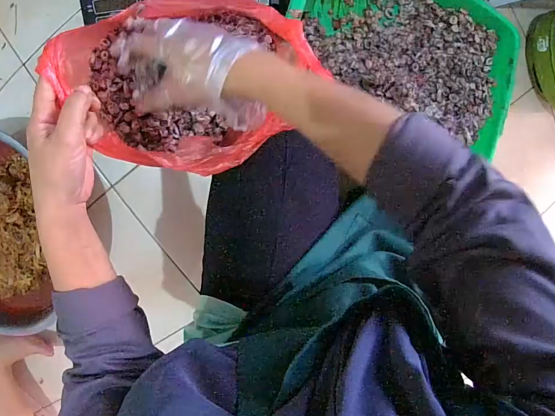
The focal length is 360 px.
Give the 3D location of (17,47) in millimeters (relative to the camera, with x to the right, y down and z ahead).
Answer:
(-475, -320, 491)

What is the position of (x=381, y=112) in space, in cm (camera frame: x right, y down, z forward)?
(8.0, -7.4, 25.9)

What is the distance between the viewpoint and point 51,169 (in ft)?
0.81

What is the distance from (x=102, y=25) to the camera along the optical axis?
328 millimetres

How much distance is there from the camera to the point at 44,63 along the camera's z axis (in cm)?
24.2

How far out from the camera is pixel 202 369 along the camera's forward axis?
10.02 inches

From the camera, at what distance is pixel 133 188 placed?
584 mm

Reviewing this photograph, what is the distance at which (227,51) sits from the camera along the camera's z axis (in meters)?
0.28

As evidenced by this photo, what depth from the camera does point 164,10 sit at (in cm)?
33.9

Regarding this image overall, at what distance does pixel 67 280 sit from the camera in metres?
0.28

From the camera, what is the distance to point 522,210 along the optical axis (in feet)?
0.71
